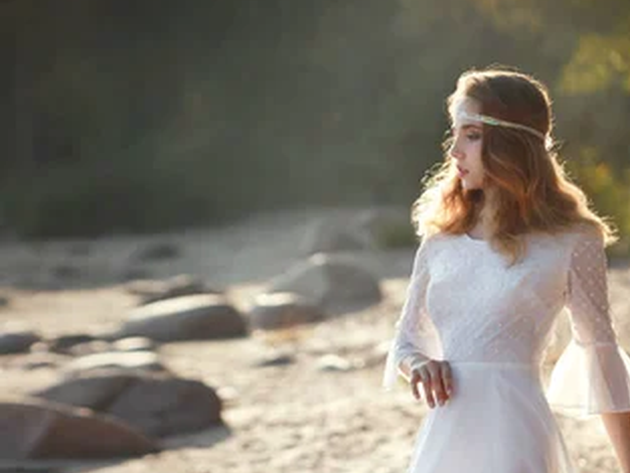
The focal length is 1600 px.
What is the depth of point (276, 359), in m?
14.336
